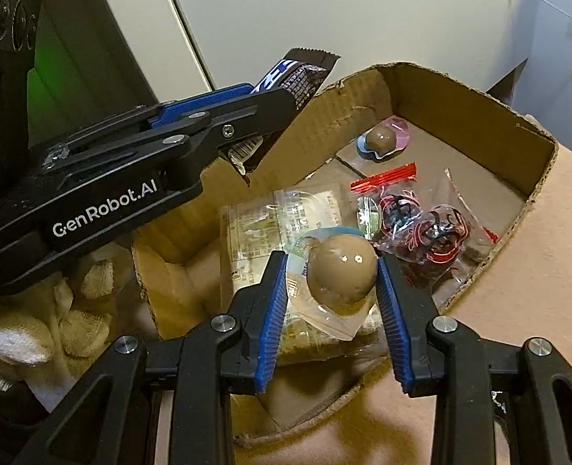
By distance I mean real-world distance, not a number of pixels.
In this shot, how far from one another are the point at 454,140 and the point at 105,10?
0.901 ft

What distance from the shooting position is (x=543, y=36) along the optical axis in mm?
398

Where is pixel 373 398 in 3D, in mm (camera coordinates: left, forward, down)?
(-47, 169, 99)

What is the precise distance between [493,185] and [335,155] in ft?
0.441

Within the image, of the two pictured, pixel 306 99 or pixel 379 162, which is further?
pixel 379 162

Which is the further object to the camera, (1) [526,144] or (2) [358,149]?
(2) [358,149]

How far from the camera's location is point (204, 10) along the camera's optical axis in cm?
17.4

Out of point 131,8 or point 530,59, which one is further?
point 530,59

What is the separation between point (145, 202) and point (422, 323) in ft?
0.253

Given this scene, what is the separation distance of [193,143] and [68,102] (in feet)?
0.872

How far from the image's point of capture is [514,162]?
191mm

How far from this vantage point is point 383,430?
0.513 feet

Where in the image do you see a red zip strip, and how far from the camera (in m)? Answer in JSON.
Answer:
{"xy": [385, 178], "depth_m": 0.208}

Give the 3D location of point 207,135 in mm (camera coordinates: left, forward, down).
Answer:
(27, 102, -31)

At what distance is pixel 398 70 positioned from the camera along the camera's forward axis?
0.781ft

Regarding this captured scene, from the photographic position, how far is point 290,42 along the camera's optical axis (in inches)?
8.89

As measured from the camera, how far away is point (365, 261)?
4.36 inches

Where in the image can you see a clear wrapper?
(342, 277)

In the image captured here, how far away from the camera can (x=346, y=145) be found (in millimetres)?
271
